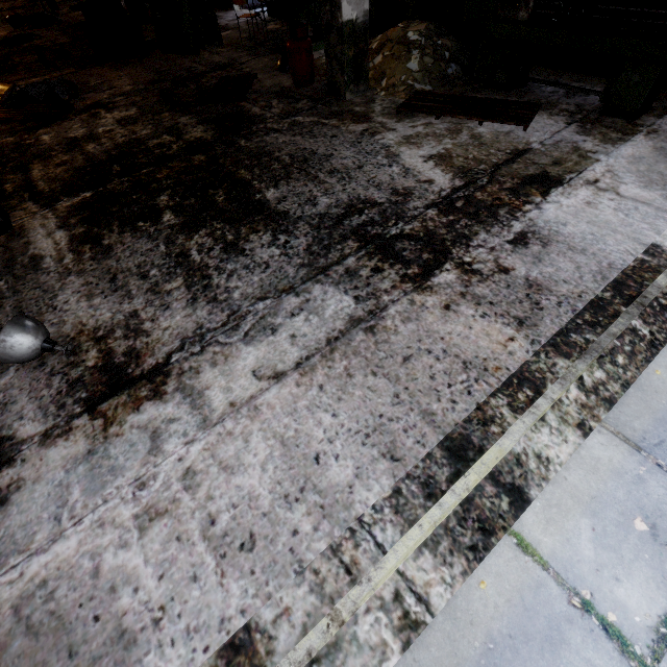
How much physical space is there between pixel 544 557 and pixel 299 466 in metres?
1.46

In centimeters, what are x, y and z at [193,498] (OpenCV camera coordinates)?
(-88, 103, 208)

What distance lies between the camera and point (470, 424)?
222 centimetres

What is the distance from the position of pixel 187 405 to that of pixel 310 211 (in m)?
2.58

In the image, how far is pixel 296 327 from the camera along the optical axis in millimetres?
2854

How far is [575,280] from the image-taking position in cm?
291

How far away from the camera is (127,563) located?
1.90 metres

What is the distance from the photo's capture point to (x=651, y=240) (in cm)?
313

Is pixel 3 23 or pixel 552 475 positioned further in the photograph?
pixel 3 23

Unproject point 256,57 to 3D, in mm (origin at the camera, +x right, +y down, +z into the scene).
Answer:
(-1891, -6806, 8234)

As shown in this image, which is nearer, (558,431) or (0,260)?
(558,431)

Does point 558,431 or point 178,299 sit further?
point 178,299

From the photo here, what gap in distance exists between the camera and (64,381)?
2.71 metres

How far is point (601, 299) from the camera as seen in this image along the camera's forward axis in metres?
2.76

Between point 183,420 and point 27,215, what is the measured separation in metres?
4.22

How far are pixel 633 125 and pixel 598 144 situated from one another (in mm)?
784

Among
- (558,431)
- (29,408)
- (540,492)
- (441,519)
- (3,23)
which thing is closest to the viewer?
(441,519)

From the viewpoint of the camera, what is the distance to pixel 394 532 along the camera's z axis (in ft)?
6.17

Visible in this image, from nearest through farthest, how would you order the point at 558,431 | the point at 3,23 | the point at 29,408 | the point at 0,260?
the point at 558,431
the point at 29,408
the point at 0,260
the point at 3,23

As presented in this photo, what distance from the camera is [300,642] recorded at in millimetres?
1619

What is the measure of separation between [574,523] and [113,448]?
2.97 meters

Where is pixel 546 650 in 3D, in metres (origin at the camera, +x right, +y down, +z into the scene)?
(1.03, 1.54, 1.61)

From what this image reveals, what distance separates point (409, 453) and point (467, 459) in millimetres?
358
